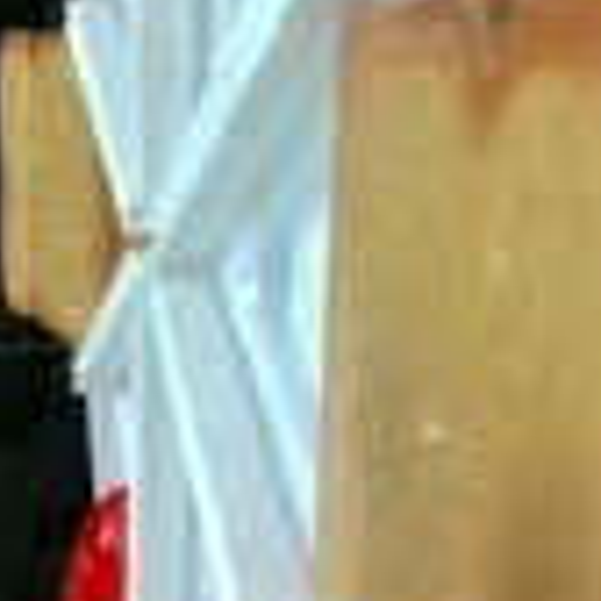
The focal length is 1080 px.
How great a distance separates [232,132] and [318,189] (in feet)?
0.065

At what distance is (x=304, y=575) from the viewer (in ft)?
0.472

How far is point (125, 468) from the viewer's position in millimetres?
283

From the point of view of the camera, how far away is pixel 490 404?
0.066 meters

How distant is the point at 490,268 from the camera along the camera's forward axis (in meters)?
0.067

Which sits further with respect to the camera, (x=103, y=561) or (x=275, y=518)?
(x=103, y=561)

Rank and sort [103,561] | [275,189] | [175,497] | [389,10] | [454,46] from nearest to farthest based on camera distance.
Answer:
1. [454,46]
2. [389,10]
3. [275,189]
4. [175,497]
5. [103,561]

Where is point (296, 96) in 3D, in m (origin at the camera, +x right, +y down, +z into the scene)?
(0.000, -0.025, 0.135)

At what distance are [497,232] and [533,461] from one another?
1.4 cm

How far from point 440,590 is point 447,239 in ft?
0.082

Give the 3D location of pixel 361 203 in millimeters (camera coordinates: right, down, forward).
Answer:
(6, -9, 103)

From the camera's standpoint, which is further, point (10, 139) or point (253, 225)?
point (10, 139)

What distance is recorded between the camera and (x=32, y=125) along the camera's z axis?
301 mm

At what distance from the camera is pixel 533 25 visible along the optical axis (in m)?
0.061

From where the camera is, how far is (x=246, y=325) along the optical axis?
0.176m

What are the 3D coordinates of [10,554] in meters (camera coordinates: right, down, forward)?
(-0.179, 0.158, 0.693)

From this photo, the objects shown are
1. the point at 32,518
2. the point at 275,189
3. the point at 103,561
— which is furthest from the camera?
the point at 32,518

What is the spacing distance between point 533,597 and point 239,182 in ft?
0.350

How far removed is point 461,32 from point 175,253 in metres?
0.115

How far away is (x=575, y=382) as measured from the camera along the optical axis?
0.178ft

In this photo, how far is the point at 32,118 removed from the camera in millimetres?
300

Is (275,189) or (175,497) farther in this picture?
(175,497)
